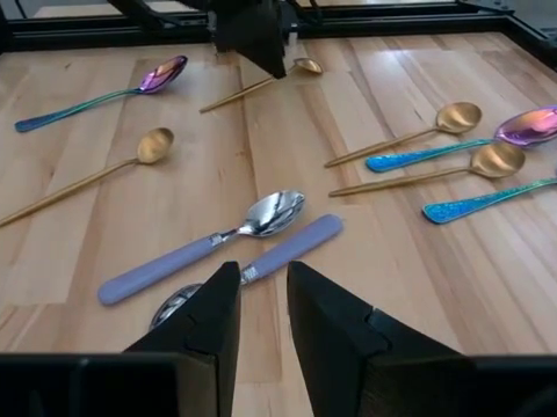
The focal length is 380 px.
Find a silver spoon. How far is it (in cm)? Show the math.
Pixel: (273, 213)
Edge pixels: (99, 300), (303, 199)
Span in pixels = sqrt((303 - 99)^2 + (300 - 199)^2) = 228 px
Physical span: about 16.4 cm
Distance = focal length * physical span / span in pixels = 380 * 16.4 / 228 = 27.3 cm
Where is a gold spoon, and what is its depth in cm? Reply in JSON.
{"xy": [154, 146], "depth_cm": 35.1}
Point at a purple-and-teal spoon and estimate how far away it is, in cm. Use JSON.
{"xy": [167, 71], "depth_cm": 44.4}
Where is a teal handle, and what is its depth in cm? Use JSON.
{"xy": [440, 212], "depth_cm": 30.3}
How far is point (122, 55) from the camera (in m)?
0.525
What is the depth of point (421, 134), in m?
0.380
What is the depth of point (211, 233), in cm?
29.6
